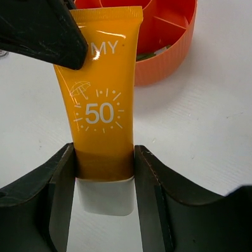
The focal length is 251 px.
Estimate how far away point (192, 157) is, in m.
0.319
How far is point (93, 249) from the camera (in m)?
0.321
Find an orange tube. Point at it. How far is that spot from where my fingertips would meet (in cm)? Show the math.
Where the fingertips would meet: at (104, 149), depth: about 14.9 cm
Orange tube: at (101, 100), depth: about 12.4 cm
Ahead = object depth - fingertip depth = 12.4 - 14.9 = -2.5 cm
Right of the fingertips: about -0.1 cm
Down from the fingertips: about -2.8 cm
Distance = sqrt(ahead^2 + right^2 + down^2) = sqrt((-2.5)^2 + (-0.1)^2 + (-2.8)^2) = 3.8 cm
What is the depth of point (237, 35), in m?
0.344
